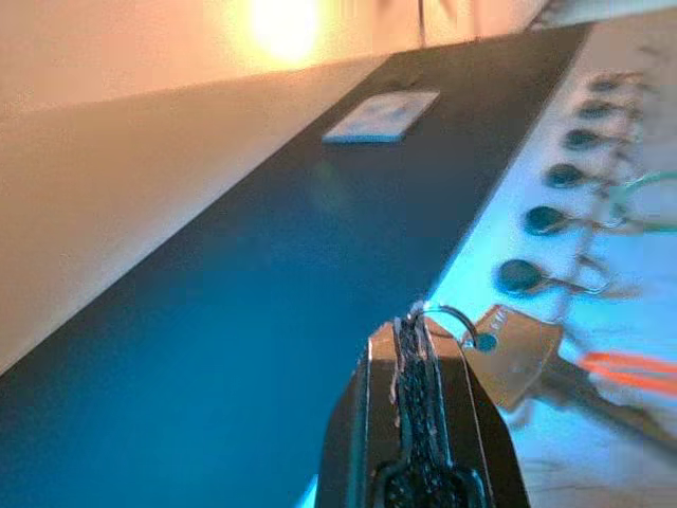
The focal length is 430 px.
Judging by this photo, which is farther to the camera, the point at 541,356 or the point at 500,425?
the point at 541,356

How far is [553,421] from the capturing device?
14.5 centimetres

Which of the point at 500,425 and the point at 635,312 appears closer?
the point at 500,425

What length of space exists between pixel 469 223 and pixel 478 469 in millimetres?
199

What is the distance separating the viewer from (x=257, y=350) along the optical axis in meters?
0.226

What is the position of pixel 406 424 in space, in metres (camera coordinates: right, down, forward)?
(0.011, 0.029, 0.073)

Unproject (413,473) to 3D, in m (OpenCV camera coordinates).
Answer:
(0.011, 0.034, 0.066)

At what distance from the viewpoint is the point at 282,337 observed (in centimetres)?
22.8

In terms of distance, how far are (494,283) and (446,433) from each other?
0.477 feet

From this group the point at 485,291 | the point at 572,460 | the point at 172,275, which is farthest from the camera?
the point at 172,275

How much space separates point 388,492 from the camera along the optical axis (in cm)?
6.4

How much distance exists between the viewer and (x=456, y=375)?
82 mm

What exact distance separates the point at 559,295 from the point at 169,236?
30.0cm

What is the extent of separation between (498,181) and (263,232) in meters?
0.168

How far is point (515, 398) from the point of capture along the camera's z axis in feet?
0.481

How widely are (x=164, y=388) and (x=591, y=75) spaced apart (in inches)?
15.32

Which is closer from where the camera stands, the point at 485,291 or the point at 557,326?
the point at 557,326

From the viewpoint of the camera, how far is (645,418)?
0.138 m

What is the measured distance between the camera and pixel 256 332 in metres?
0.237

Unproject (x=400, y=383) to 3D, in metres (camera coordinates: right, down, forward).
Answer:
(0.011, 0.025, 0.082)

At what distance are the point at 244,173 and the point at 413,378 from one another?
14.62 inches

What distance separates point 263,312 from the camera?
0.815ft

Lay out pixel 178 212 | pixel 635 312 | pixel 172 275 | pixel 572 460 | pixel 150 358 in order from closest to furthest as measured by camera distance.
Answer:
pixel 572 460
pixel 635 312
pixel 150 358
pixel 172 275
pixel 178 212
